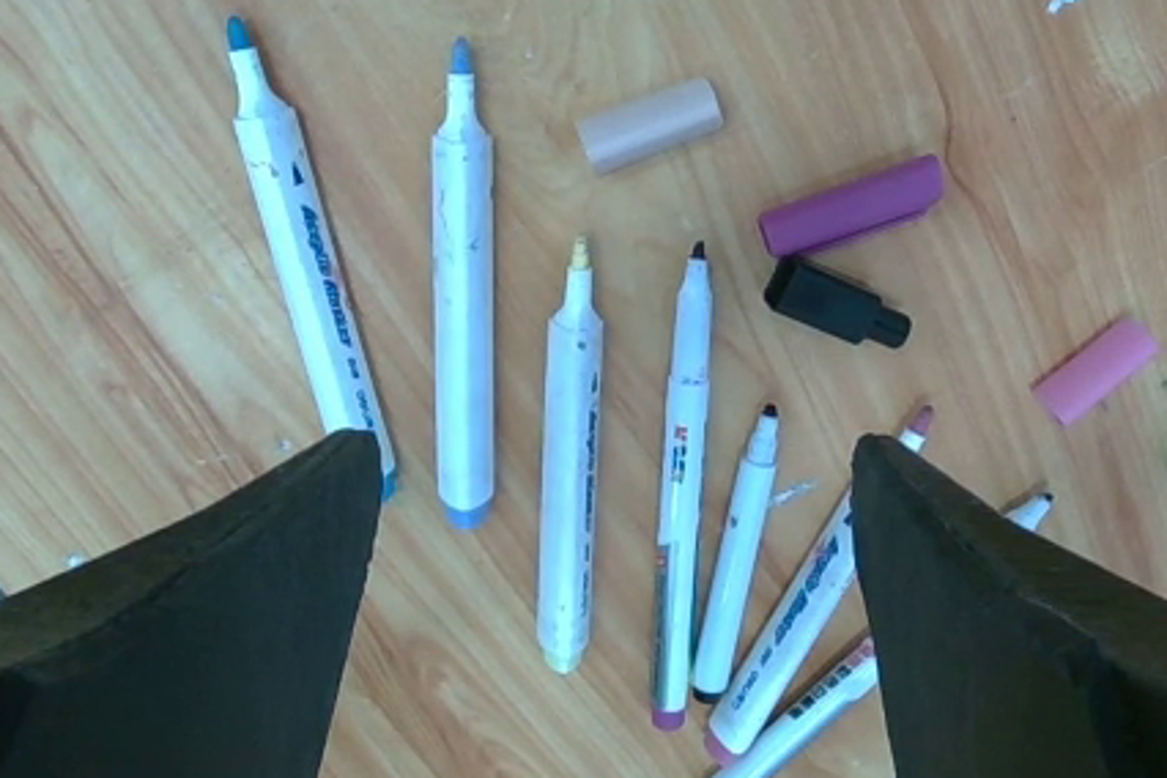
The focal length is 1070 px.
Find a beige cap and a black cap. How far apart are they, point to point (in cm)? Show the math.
Beige cap: at (653, 124), depth ≈ 22.7 cm
Black cap: at (839, 305), depth ≈ 24.5 cm
Difference in the image plane ≈ 5.7 cm
Depth difference = 24.5 - 22.7 = 1.8 cm
Total distance = √(difference in the image plane² + depth difference²) = √(5.7² + 1.8²) = 6.0 cm
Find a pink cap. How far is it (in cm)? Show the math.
Location: (1097, 373)
Opposite edges: (1045, 410), (1146, 330)
Size in pixels = √((1146 - 1045)² + (410 - 330)²) = 129 px
Physical size ≈ 3.1 cm
Distance from the camera = focal length · physical size / size in pixels = 1070 · 3.1 / 129 = 25.7 cm
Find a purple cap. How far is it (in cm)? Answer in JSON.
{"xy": [853, 206], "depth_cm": 23.9}
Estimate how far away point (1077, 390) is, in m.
0.265
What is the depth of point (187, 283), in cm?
23.5
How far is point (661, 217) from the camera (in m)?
0.244
